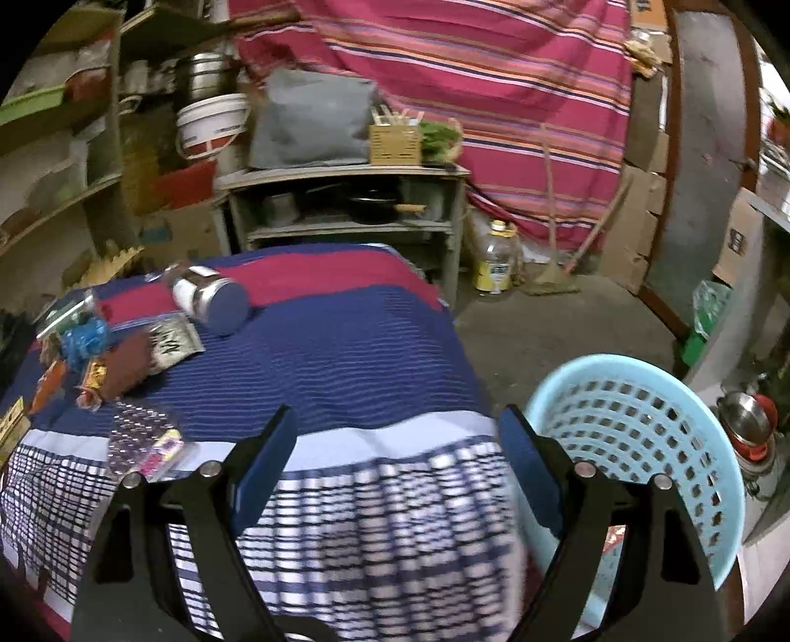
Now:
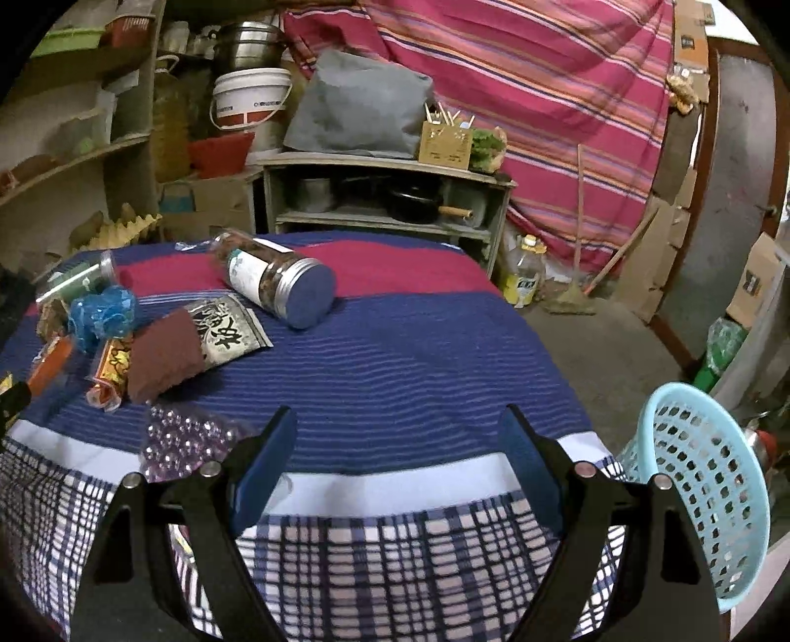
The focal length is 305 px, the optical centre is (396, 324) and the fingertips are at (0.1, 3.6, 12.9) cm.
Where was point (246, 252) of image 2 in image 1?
[185, 279]
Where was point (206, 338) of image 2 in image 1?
[156, 349]
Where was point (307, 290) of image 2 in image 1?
[222, 304]
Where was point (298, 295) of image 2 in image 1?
[216, 309]
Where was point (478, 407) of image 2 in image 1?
[341, 388]
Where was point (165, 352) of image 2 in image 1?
[127, 363]
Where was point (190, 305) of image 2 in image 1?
[149, 326]
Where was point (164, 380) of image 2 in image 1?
[126, 383]
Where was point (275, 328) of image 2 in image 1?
[208, 337]
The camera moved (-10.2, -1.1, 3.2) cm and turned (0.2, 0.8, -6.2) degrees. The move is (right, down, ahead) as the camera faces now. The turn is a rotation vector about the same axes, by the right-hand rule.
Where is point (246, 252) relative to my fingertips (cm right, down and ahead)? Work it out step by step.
In image 1: (185, 279)
Lens distortion: too large to triangulate
Depth ≈ 24.4 cm
Right of the camera ≈ -13.4 cm
Down from the camera ≈ -6.4 cm
From the fingertips = (right, down, depth) − fingertips = (-13.4, -6.4, 24.4) − (0.1, 3.6, 12.9) = (-13.5, -10.0, 11.5) cm
Between the fingers? no
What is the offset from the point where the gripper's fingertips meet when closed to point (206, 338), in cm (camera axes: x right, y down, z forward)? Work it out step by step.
In image 1: (156, 349)
Lens distortion: too large to triangulate
Depth ≈ 20.1 cm
Right of the camera ≈ -14.5 cm
Down from the camera ≈ 1.1 cm
From the fingertips = (right, down, depth) − fingertips = (-14.5, 1.1, 20.1) − (0.1, 3.6, 12.9) = (-14.6, -2.5, 7.2) cm
Between the fingers? no
